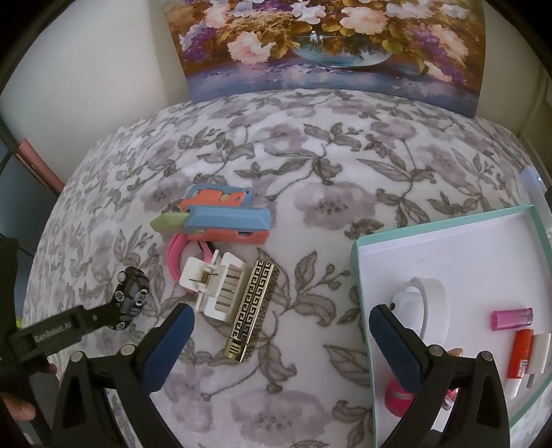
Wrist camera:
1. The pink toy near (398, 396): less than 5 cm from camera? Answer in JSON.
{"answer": false}
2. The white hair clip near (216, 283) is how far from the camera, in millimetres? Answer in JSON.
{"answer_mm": 133}
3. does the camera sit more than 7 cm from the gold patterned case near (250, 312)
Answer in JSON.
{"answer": true}
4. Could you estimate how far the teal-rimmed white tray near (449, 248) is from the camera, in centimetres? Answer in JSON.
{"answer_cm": 15.0}
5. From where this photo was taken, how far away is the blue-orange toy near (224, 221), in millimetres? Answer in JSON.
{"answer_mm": 155}
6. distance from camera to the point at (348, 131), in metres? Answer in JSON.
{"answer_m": 0.238}
